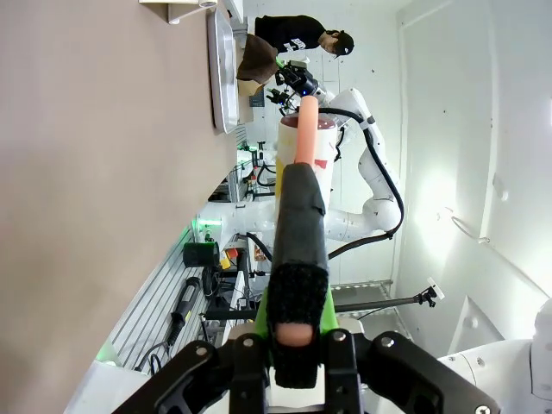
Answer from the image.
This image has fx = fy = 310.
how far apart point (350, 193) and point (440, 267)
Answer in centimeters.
176.6 cm
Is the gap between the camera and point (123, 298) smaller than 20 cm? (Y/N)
N
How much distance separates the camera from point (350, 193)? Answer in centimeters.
452.0 cm
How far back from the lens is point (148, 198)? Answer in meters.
0.378 m
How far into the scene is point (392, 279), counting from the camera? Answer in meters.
4.873 m
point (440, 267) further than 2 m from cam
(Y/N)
Y
